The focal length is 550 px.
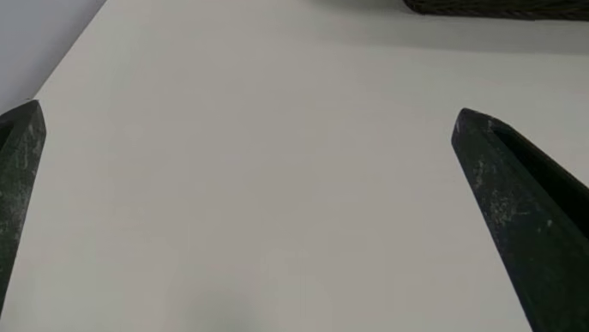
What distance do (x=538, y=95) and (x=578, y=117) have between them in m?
0.027

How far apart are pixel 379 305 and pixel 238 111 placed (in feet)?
0.525

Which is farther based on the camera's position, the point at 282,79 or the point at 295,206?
the point at 282,79

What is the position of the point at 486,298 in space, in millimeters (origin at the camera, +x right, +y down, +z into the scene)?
(85, 59, 268)

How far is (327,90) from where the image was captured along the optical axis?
382 mm

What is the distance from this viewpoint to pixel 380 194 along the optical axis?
314 mm

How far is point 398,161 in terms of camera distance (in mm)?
333

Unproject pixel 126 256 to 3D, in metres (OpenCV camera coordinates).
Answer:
(-0.087, 0.047, 0.278)

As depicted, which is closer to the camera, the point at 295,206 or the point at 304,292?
the point at 304,292

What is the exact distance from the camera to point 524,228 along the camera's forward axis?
0.105 m

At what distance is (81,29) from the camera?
46.5cm

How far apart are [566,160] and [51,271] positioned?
0.945 feet

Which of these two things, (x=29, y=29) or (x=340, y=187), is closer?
(x=340, y=187)

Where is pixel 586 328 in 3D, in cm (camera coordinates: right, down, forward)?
(4.2, 2.3, 8.9)

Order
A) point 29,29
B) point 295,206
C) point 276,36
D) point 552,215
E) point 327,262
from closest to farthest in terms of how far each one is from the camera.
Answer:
point 552,215 < point 327,262 < point 295,206 < point 29,29 < point 276,36

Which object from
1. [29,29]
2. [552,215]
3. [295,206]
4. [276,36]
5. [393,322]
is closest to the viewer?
[552,215]

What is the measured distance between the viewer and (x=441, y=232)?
296 millimetres

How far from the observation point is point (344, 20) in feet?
1.482

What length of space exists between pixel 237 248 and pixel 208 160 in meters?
0.069

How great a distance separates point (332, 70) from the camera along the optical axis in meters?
0.399

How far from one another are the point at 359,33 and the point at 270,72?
0.085 m

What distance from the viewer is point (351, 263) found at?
281mm

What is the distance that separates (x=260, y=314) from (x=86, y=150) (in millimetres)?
160
